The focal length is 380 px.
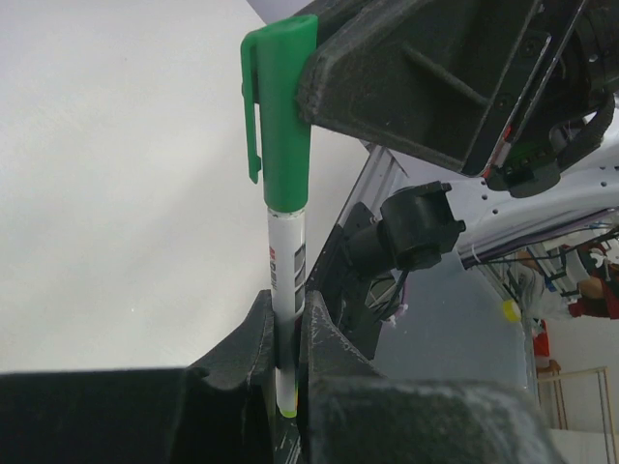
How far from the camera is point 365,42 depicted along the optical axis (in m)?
0.078

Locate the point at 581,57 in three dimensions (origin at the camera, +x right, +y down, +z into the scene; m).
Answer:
(0.129, -0.086, 0.179)

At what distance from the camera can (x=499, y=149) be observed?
0.440ft

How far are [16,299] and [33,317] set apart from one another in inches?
0.61

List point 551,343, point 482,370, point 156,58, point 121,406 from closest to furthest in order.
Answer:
point 121,406 → point 156,58 → point 482,370 → point 551,343

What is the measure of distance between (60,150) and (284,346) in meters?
0.287

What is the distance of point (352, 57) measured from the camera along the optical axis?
0.252ft

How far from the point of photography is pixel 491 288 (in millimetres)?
816

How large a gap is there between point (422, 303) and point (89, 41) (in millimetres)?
537

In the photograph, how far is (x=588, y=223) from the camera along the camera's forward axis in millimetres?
572

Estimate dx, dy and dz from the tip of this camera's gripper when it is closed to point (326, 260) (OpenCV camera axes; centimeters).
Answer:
(2.3, 0.6, 32.0)

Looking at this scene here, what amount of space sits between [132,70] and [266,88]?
14.88 inches

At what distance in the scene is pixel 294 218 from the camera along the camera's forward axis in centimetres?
9.1

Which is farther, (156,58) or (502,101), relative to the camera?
(156,58)

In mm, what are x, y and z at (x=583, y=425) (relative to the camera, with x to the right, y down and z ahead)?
(1431, 1012, 1977)

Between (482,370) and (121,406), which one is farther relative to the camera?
(482,370)

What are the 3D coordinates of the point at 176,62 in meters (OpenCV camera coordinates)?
(-0.157, -0.197, 0.425)

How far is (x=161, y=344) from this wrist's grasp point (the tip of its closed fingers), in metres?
0.196

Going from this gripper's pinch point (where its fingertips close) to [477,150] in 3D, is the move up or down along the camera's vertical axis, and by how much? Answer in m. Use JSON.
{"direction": "up", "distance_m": 0.054}

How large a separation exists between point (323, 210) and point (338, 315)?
150mm

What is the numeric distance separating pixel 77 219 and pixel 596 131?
37.3 cm

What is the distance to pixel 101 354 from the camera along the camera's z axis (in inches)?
10.38

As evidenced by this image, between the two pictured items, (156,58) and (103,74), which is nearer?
(103,74)

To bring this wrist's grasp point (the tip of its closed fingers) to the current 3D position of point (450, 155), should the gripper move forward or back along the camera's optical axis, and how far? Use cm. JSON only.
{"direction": "back", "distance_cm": 2.2}

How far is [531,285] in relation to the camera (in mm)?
1262

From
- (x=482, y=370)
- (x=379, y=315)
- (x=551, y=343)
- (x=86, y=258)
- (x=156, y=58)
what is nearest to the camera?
(x=86, y=258)

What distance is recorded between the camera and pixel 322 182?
1.770 feet
